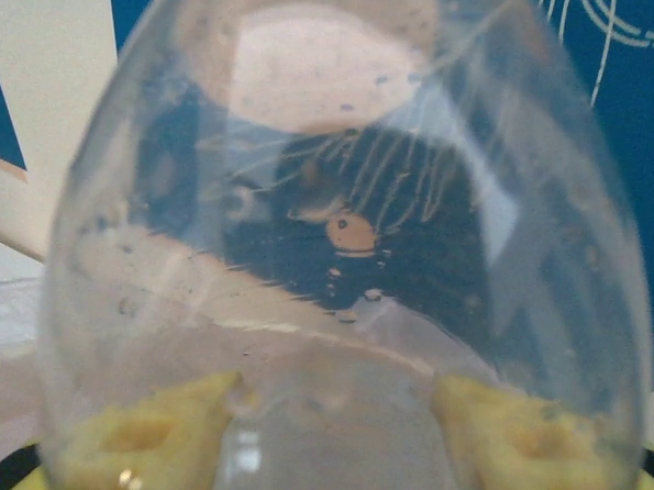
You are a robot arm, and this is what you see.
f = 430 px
Is point (405, 125) less than 0.11 m out from the lens?
Answer:
no
how far apart point (561, 175) and point (425, 49)
Tell me briefly.
Answer:
Approximately 0.105 m.
Which sits further from the lens, point (597, 156) or point (176, 58)? Tell me briefly.
Answer:
The farther one is point (176, 58).
What distance separates point (176, 58) from point (405, 125)? Tell me briefly.
Answer:
Roughly 0.152 m.
Using depth, how far is point (597, 156) from point (406, 133)? Tell me briefly.
Answer:
The distance is about 0.104 m.
